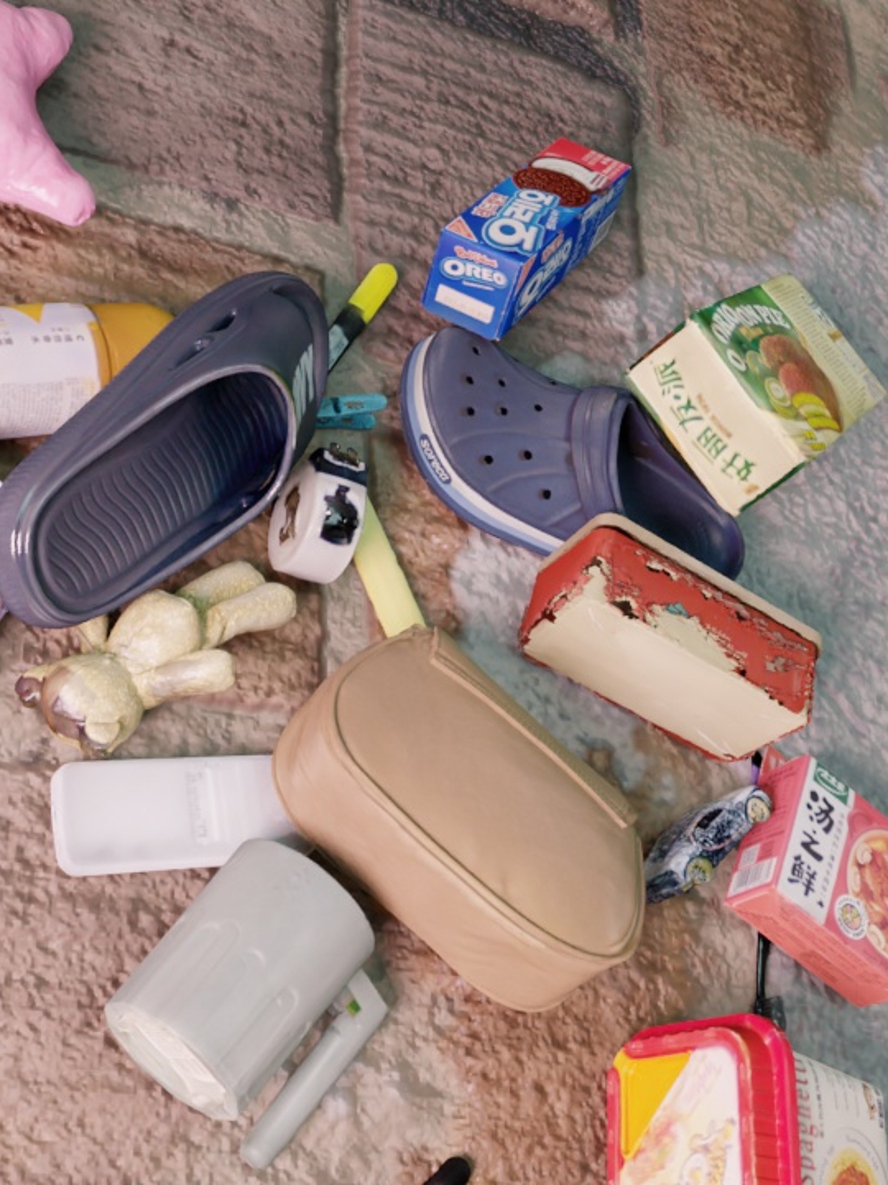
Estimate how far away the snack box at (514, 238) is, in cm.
96.2
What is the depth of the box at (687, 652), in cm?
89.4
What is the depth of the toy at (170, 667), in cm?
77.1
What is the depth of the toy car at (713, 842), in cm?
87.9
